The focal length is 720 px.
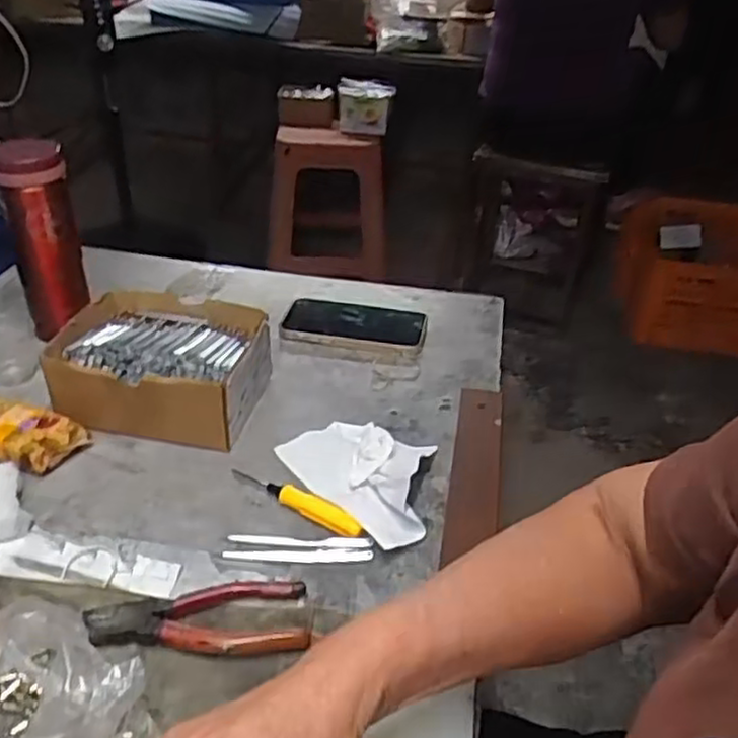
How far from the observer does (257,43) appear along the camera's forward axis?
1843 mm

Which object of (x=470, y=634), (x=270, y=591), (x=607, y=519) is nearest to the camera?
(x=470, y=634)

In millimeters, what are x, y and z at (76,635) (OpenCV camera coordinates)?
(-165, 150, 406)

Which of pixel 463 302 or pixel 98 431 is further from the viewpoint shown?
pixel 463 302

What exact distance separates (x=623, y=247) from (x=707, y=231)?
194 millimetres

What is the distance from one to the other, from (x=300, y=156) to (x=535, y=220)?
70.8cm

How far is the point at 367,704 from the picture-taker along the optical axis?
29.6 cm

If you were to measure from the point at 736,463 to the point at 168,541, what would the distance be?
0.37 meters

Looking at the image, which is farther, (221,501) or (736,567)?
(221,501)

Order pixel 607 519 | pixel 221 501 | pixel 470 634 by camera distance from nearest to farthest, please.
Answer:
pixel 470 634, pixel 607 519, pixel 221 501

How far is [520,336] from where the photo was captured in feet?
5.74

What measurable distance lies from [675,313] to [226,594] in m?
1.48

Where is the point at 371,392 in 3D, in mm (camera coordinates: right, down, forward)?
(2, 22, 660)

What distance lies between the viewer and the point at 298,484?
550mm

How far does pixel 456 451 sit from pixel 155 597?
0.26 m

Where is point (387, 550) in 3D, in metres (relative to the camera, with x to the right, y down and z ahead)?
(0.013, 0.125, 0.497)

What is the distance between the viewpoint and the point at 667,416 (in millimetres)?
1522

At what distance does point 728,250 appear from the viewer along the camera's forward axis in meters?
1.68

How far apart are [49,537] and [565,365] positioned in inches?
53.26

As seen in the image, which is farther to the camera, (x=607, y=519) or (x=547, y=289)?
(x=547, y=289)

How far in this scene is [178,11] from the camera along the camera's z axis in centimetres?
179.9

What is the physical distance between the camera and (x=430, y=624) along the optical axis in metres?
0.32

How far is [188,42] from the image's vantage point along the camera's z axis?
186.7 centimetres
